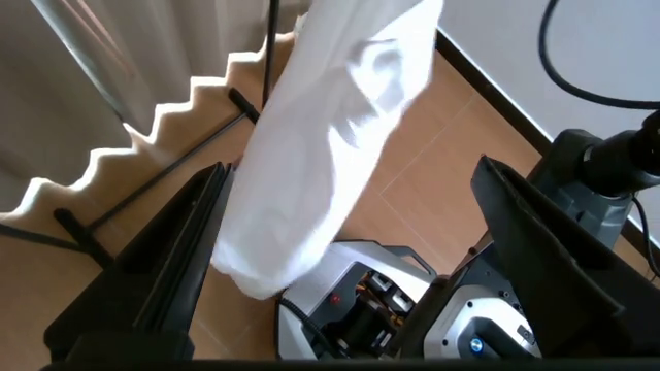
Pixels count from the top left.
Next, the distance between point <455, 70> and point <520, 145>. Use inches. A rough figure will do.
About 20 inches

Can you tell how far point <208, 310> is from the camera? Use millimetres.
About 1171 millimetres

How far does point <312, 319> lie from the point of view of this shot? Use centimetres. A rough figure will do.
About 97 centimetres

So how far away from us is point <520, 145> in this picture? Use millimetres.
About 1692 millimetres

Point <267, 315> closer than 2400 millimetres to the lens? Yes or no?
Yes

